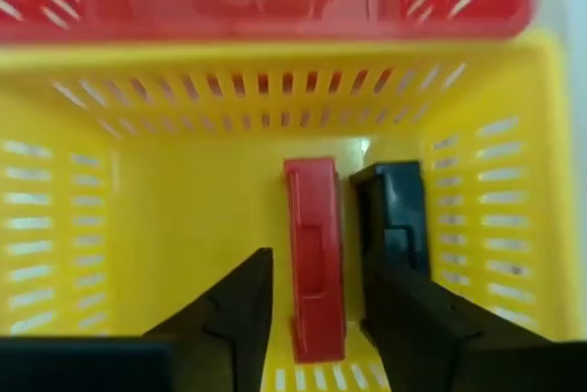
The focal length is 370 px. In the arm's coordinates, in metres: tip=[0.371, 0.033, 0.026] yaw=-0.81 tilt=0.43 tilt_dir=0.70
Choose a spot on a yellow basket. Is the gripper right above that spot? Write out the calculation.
Yellow basket: pixel (73, 233)
Going straight down, the gripper lands at: (321, 264)
Error right in the image ≈ -0.082 m
Error up in the image ≈ 0.009 m
Image right, in the arm's axes = (cos(yaw), sin(yaw)) = (cos(-0.81), sin(-0.81)) = (0.689, -0.724)
Image up, in the arm's axes = (-sin(yaw), cos(yaw)) = (0.724, 0.689)
Move = error right × image right + error up × image up = -0.082 × (0.689, -0.724) + 0.009 × (0.724, 0.689) = (-0.050, 0.066) m
New position = tip + move = (0.371, 0.033) + (-0.050, 0.066) = (0.321, 0.099) m
Length of the move = √((-0.050)² + 0.066²) = 0.083 m
Lined up (within 0.02 m)? 0.083 ≥ 0.02, so no
